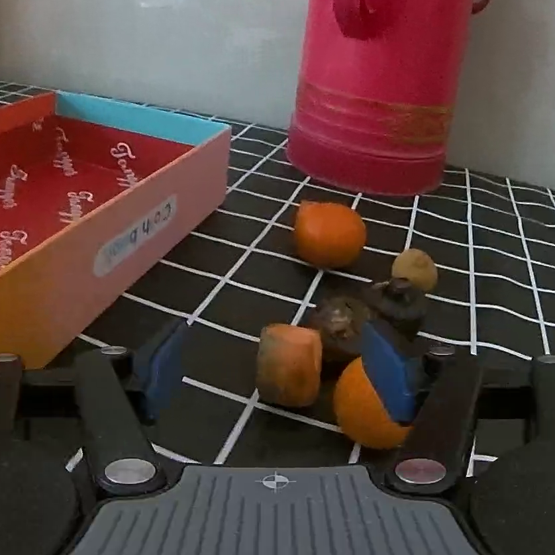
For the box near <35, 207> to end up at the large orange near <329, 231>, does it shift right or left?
right
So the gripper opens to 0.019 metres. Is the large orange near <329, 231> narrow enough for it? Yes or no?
No
